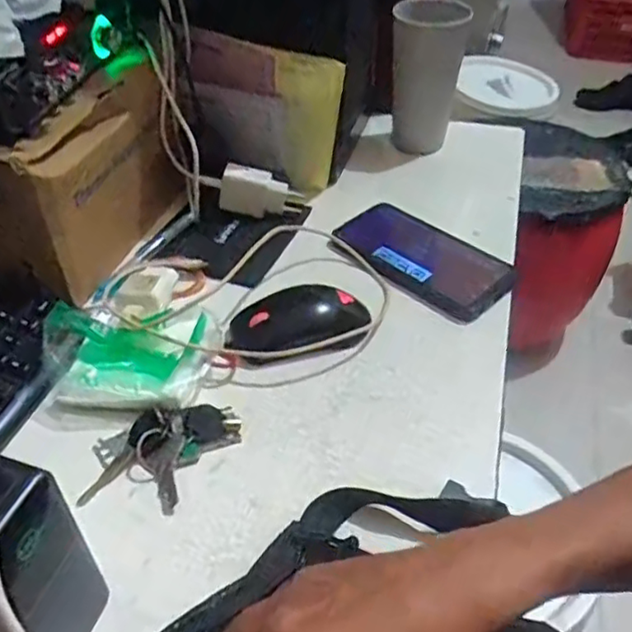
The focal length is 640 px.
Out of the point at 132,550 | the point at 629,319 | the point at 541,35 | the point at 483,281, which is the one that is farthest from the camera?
the point at 541,35

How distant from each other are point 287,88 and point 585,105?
2279 mm

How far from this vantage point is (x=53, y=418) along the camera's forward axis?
455 mm

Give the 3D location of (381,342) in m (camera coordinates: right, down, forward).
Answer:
(0.051, 0.021, 0.498)

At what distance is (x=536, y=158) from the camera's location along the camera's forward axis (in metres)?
1.341

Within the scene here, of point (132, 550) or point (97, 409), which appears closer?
point (132, 550)

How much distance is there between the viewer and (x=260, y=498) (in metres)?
0.412

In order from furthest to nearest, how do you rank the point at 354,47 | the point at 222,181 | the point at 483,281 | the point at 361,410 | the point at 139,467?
1. the point at 354,47
2. the point at 222,181
3. the point at 483,281
4. the point at 361,410
5. the point at 139,467

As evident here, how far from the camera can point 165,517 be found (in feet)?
1.310

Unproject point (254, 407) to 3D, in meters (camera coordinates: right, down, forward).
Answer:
(-0.045, 0.067, 0.462)

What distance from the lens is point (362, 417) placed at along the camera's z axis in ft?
1.514

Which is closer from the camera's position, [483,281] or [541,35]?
[483,281]

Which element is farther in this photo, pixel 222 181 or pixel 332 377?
pixel 222 181

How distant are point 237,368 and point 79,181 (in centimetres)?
19.2

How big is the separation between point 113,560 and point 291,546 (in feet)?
0.379

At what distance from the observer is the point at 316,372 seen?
0.486m

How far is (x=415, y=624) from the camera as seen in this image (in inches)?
10.26

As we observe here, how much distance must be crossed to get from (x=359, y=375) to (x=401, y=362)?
0.116 ft

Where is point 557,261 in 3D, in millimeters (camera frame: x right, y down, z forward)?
(485, -109, 1297)

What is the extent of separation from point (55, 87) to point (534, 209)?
91.3 centimetres

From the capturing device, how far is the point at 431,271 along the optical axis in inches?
22.06

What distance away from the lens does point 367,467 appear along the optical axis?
1.402 feet

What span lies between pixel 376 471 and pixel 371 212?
0.924 ft
